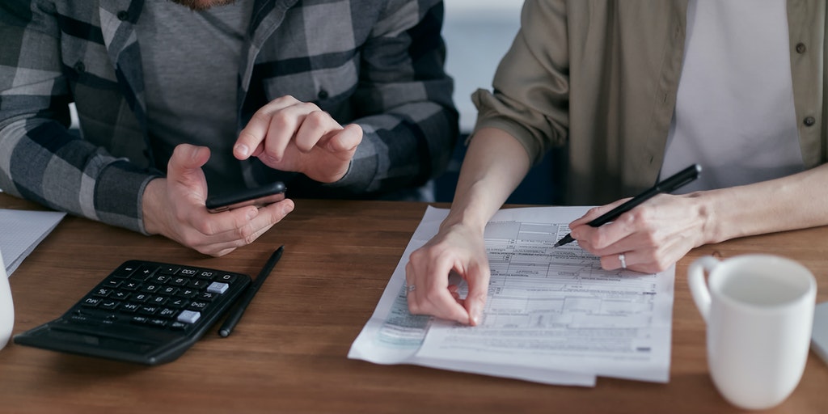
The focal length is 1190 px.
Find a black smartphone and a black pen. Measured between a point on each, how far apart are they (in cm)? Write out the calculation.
Black smartphone: pixel (247, 197), depth ≈ 101.0 cm
Black pen: pixel (643, 197), depth ≈ 94.8 cm
Gap across the image ≈ 32.3 cm
Depth gap = 101.0 - 94.8 = 6.2 cm
Straight-line distance = √(gap across the image² + depth gap²) = √(32.3² + 6.2²) = 32.9 cm
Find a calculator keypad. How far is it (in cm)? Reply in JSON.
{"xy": [155, 297], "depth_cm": 96.6}
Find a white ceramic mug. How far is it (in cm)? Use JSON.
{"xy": [755, 325], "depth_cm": 76.7}
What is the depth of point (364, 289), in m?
0.987
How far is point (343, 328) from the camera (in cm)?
93.3
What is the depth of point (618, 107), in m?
1.219
